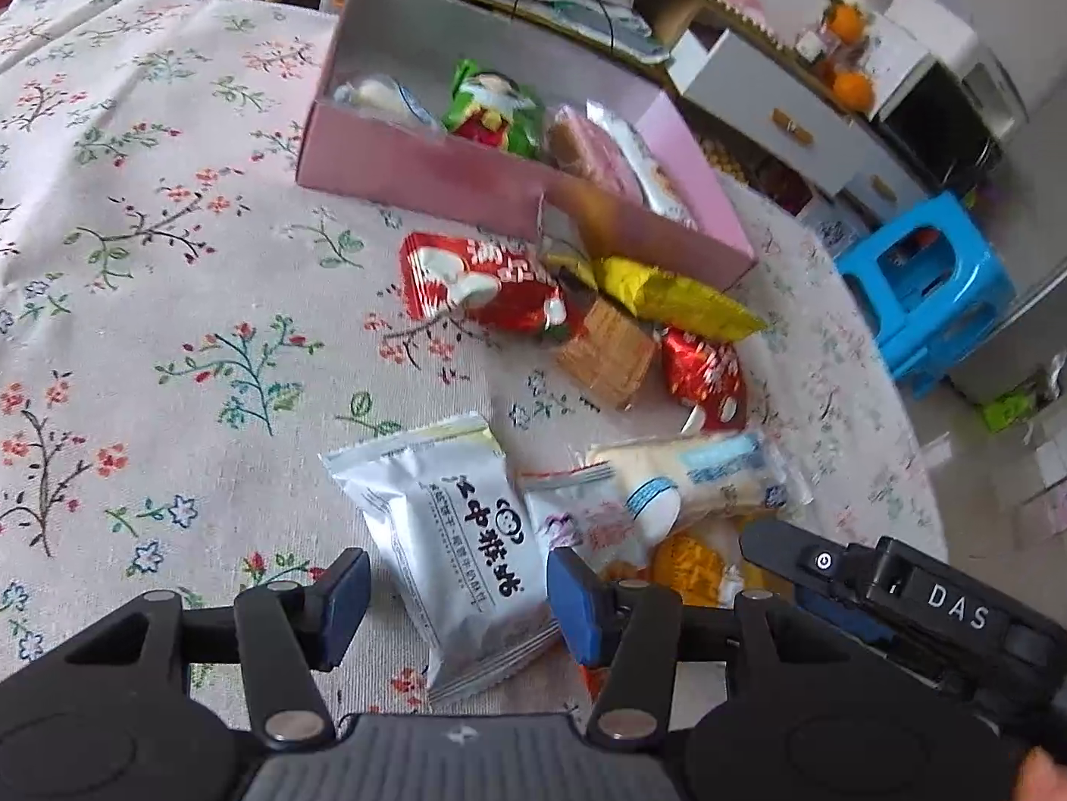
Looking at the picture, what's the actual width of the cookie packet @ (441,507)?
4.5 cm
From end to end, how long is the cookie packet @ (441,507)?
8.4 cm
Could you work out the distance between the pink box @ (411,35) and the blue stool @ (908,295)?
162.0 cm
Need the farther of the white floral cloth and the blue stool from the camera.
the blue stool
